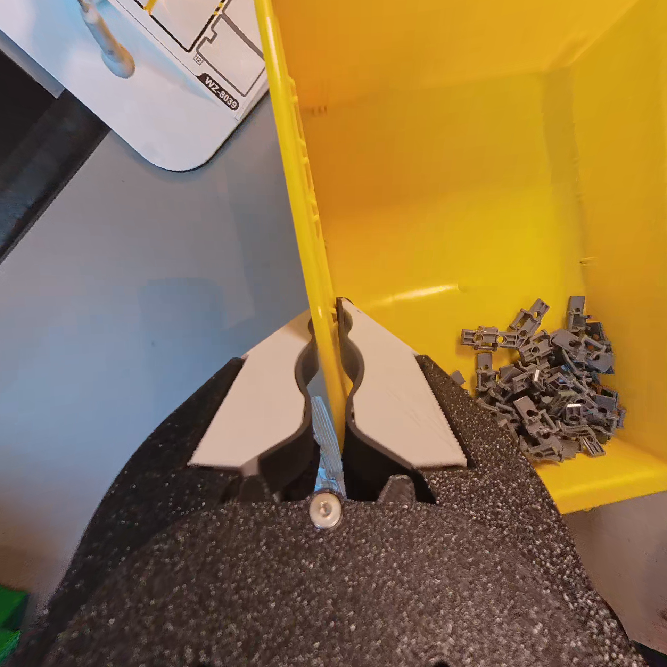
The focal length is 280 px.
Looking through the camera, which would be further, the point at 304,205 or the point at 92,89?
the point at 92,89

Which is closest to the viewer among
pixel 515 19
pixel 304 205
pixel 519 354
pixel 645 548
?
pixel 304 205

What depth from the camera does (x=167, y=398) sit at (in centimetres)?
19.9

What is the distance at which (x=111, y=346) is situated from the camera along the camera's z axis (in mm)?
192

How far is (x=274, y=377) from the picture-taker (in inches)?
3.46

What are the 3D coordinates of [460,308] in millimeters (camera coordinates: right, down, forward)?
(93, -18, 205)

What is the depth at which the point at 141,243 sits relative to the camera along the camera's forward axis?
18.6 centimetres

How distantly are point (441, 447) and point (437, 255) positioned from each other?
0.162m

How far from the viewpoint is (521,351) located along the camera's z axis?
19.9 centimetres

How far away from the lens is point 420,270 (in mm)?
199

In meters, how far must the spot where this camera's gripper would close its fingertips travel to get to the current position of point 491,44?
0.178

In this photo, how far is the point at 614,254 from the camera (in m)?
0.187

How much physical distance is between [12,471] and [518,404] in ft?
1.172

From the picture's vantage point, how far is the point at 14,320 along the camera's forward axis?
0.607 feet

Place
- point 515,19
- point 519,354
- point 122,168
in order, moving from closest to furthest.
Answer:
1. point 515,19
2. point 122,168
3. point 519,354

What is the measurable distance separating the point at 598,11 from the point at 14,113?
0.336 meters

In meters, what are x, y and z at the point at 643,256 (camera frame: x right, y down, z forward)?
(0.192, -0.048, 0.173)

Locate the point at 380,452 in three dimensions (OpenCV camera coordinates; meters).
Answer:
(0.011, 0.028, 0.067)

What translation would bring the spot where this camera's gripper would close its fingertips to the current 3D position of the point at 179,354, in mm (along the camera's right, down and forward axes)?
(-108, 29, 43)

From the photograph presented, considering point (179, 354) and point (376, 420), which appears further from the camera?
point (179, 354)

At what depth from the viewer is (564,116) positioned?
190mm

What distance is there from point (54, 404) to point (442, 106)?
332mm

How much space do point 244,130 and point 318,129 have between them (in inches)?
1.89

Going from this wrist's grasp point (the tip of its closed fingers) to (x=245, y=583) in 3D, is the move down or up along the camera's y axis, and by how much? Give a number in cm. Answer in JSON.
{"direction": "down", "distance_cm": 5.3}

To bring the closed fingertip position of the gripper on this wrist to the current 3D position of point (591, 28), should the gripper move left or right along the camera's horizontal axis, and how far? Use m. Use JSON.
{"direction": "right", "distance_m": 0.142}

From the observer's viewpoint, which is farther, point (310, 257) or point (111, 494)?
point (310, 257)

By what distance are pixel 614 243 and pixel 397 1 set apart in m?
0.192
